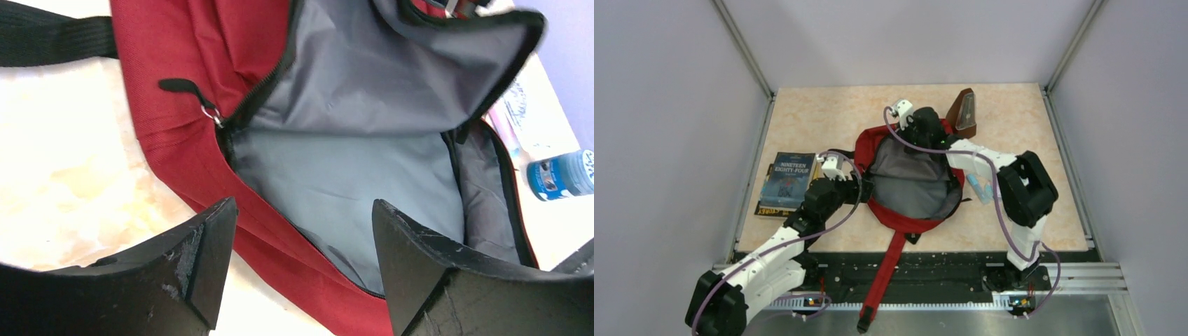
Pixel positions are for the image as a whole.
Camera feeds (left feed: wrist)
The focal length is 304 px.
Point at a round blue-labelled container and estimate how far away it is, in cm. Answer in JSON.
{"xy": [560, 175], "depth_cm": 42.7}
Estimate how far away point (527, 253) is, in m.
0.277
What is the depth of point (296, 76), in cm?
22.1
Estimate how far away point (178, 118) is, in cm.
21.9
